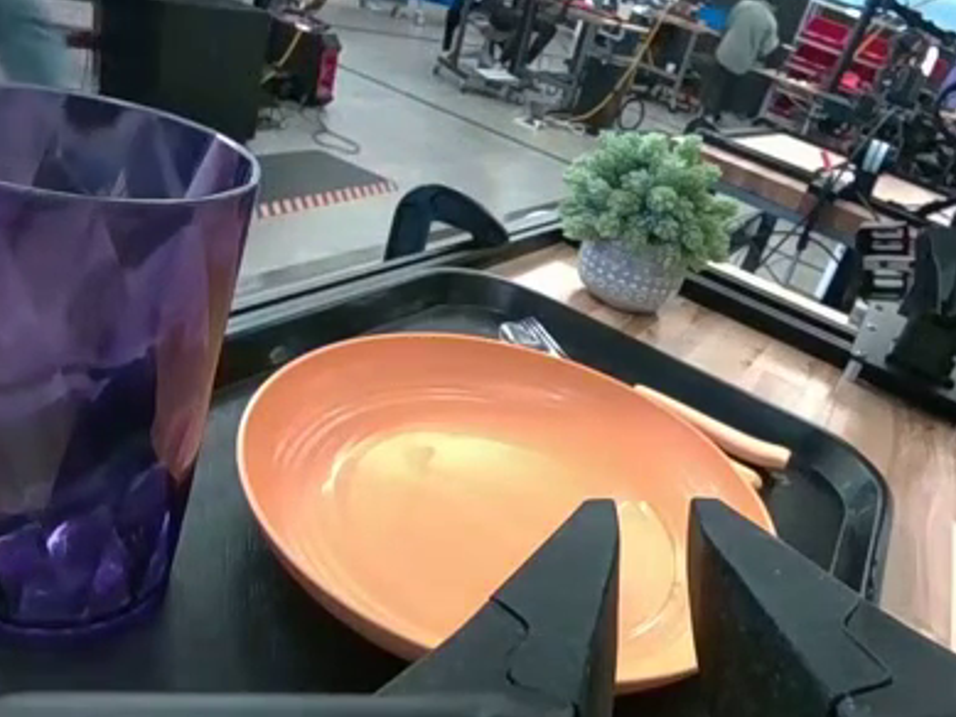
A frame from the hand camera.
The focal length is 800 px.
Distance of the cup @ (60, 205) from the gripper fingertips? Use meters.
Roughly 0.168 metres.
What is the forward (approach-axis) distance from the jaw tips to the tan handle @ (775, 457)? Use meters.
Roughly 0.362 metres.
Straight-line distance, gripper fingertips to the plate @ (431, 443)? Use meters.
Roughly 0.315 metres.
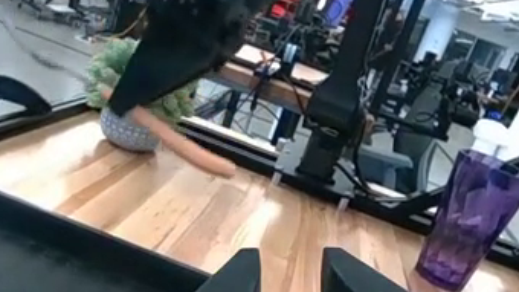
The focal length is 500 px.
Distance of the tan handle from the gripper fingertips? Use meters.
Roughly 0.237 metres.
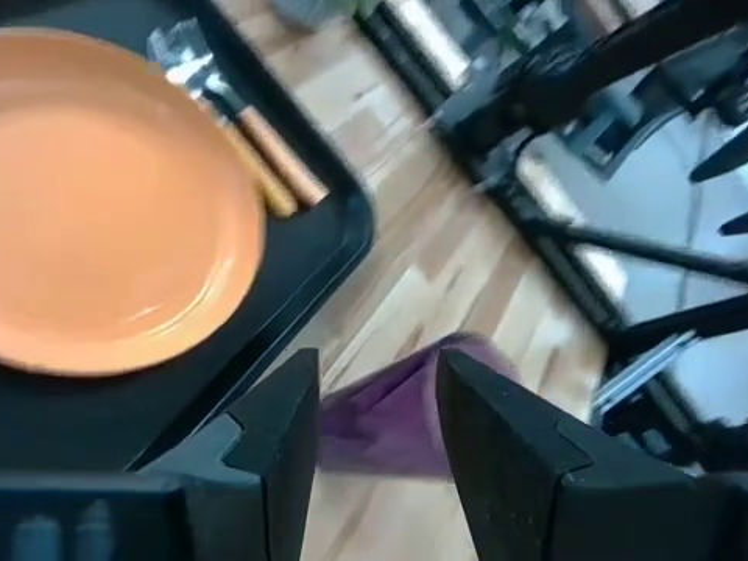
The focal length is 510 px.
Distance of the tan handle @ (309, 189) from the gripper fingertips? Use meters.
Roughly 0.387 metres.
